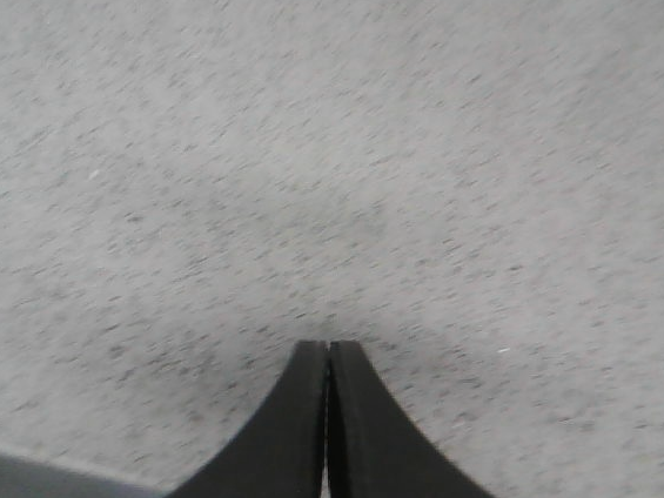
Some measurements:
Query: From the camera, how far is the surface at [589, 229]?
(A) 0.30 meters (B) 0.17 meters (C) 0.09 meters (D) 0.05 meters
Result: (A) 0.30 meters
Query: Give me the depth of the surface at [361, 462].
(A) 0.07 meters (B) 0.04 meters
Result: (A) 0.07 meters
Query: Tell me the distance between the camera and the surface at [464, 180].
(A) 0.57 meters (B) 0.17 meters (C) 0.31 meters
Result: (C) 0.31 meters
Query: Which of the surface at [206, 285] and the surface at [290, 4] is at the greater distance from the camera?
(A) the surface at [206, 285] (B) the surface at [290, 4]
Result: (B) the surface at [290, 4]
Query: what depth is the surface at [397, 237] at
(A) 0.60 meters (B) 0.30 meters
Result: (B) 0.30 meters
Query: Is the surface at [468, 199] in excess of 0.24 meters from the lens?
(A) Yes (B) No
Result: (A) Yes
